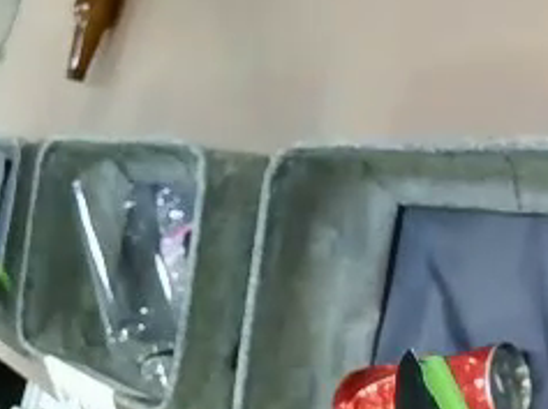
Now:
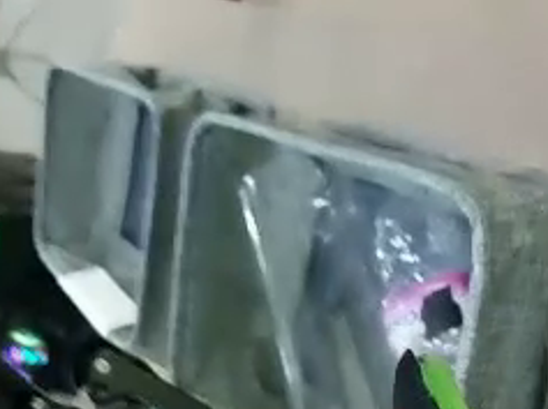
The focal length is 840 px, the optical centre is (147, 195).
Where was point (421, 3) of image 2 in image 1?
[200, 68]
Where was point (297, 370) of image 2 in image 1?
[109, 315]
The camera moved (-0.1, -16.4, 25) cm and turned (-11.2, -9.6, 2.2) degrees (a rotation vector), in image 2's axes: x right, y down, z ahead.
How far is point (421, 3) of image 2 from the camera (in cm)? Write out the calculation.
Match in image 1: (200, 68)
Lens distortion: too large to triangulate
Depth ≈ 52.7 cm
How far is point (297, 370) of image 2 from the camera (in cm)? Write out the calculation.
Match in image 1: (109, 315)
Lens distortion: small
With the camera's turn undone = (109, 315) rotated by (11.2, 9.6, -2.2) degrees = (252, 149)
Disparity in y = 149 − 370 = -221 px
Pixels from centre = 149 − 195 = -46 px
Depth = (focal length × move down − pixels from centre × move ahead) / disparity = (840 × (-16.4) − (-46) × 25) / (-221) = (-13776 − (-1150)) / (-221) = -12626 / (-221) = 57.1 cm
